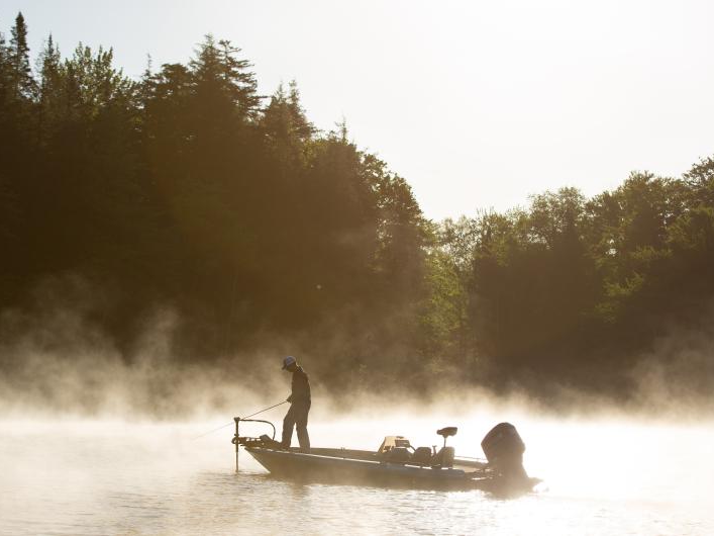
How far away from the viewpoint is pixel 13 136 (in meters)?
64.3

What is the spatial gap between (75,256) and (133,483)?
3787 cm

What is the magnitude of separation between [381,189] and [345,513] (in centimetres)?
5789

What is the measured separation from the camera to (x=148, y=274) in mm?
64940

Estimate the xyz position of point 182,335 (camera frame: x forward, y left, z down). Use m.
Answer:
(66.57, 10.43, 4.01)

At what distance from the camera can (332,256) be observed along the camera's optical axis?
72.1m

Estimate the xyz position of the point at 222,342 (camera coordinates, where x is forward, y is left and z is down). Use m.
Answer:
(68.15, 8.21, 4.53)

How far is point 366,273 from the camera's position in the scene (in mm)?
73691

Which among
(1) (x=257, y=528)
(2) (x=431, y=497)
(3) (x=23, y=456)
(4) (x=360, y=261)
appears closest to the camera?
(1) (x=257, y=528)

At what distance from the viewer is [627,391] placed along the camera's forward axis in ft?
251

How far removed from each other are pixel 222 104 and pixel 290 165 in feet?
19.9

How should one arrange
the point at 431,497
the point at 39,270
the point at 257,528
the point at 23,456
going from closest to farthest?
the point at 257,528 → the point at 431,497 → the point at 23,456 → the point at 39,270

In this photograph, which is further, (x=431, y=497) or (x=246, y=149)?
(x=246, y=149)

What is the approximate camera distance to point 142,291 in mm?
64876

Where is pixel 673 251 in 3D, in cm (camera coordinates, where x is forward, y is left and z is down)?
(7536, -2130, -112)

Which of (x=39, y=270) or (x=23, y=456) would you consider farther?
(x=39, y=270)

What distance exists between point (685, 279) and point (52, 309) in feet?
134

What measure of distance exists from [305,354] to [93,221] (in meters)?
16.3

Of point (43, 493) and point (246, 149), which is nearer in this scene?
point (43, 493)

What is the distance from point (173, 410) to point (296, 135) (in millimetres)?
27514

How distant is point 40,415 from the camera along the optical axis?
51240mm

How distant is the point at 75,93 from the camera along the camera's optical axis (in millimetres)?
73658

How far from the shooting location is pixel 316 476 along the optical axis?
27.3m
